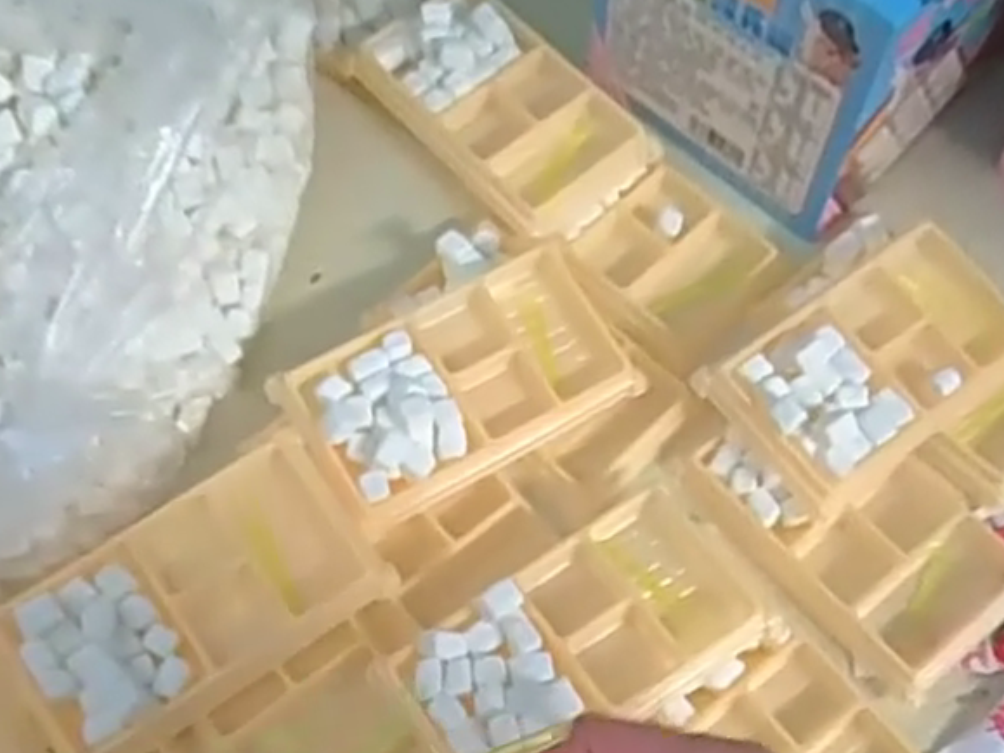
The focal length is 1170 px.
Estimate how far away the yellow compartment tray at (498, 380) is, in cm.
49.0
